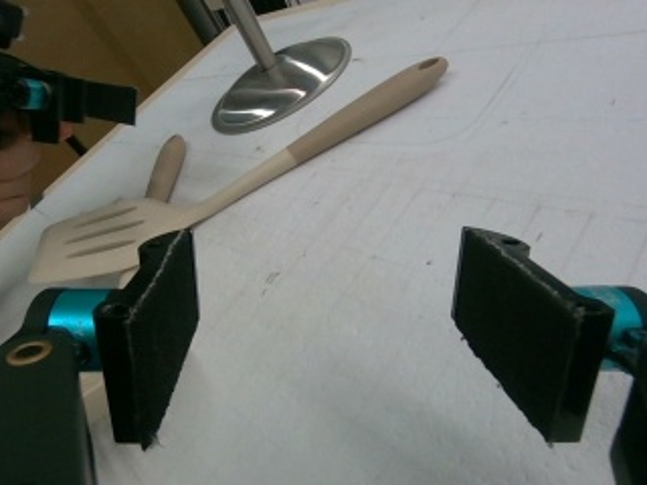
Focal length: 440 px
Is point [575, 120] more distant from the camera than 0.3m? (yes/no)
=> no
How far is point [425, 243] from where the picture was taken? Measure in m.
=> 0.209m
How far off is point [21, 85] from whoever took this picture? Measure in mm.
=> 218mm
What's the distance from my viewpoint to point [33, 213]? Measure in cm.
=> 48.8cm
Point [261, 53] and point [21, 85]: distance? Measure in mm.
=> 220mm
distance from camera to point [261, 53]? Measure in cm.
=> 39.1cm
